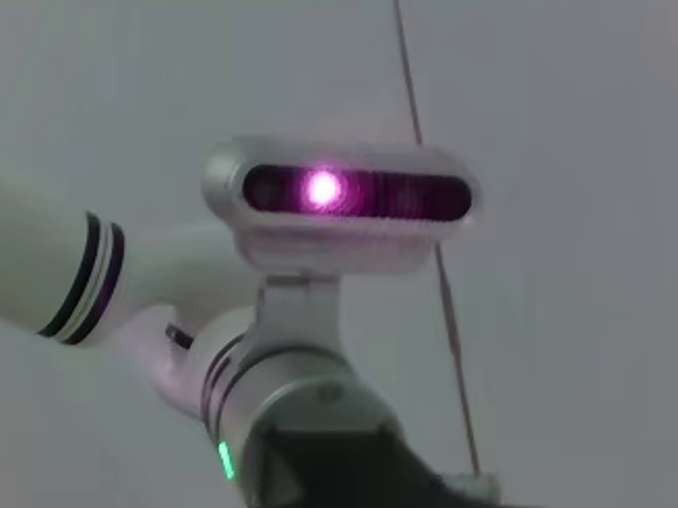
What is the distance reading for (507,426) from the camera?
2.490 ft

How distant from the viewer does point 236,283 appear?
0.513 meters

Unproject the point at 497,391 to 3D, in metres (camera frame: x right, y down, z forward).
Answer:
(0.094, 0.082, 0.758)

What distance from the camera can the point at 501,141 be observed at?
74.6 centimetres

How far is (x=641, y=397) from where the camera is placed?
757 millimetres

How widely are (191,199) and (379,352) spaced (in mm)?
146

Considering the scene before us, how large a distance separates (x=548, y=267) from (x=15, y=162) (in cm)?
32.3

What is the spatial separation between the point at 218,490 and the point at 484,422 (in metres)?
0.166

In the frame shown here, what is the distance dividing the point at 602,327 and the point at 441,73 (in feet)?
0.583

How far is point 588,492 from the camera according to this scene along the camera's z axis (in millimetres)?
760

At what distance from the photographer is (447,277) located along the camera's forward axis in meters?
0.752

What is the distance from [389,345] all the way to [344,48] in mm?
180

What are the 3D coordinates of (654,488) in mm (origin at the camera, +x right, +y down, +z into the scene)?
(185, 138, 760)

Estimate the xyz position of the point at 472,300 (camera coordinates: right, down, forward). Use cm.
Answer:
(7.9, 2.8, 75.4)

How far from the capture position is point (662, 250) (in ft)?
2.471

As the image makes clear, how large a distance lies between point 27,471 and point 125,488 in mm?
59

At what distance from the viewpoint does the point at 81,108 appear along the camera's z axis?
73.7cm

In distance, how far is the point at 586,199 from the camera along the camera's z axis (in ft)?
2.461
